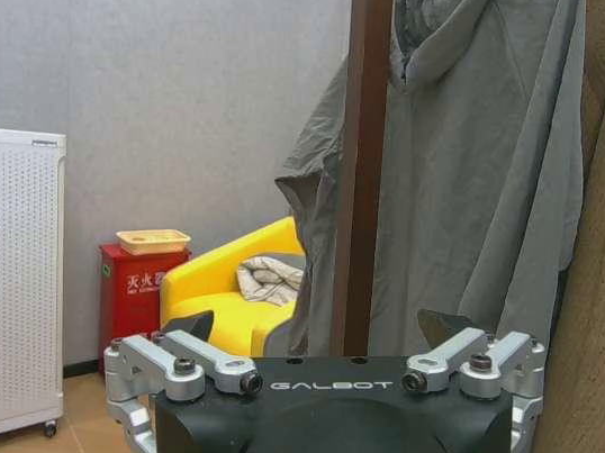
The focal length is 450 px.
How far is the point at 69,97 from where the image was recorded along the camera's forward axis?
161.9 centimetres

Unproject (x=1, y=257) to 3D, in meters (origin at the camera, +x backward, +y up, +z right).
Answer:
(-1.219, -0.088, -0.846)

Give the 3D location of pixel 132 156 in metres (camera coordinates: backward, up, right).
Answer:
(-1.777, 0.285, -0.693)

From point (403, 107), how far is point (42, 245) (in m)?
1.178

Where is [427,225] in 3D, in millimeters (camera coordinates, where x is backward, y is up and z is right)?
(-489, 2, 138)

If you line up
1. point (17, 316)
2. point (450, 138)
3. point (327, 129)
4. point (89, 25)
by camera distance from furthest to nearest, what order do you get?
point (89, 25)
point (17, 316)
point (327, 129)
point (450, 138)

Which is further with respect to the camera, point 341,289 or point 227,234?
point 227,234

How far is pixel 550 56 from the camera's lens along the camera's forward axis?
1.205ft

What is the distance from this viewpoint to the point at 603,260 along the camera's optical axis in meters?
0.372

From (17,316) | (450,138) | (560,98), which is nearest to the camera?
(560,98)

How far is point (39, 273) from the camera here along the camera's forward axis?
128.5cm

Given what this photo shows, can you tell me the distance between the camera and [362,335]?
52.0 cm

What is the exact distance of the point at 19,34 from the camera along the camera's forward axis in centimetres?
151.0

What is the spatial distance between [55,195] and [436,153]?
118.0 cm

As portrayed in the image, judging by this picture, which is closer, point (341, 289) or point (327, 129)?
point (341, 289)

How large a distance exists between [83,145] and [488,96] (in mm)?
1601

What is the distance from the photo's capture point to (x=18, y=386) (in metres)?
1.304

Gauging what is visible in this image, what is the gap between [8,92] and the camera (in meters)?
1.513

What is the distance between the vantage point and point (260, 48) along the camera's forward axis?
213.3 centimetres

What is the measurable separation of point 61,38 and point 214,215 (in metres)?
0.926

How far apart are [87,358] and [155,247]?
55.6 centimetres

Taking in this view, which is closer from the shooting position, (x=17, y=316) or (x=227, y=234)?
(x=17, y=316)

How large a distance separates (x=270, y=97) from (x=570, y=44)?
195.3cm
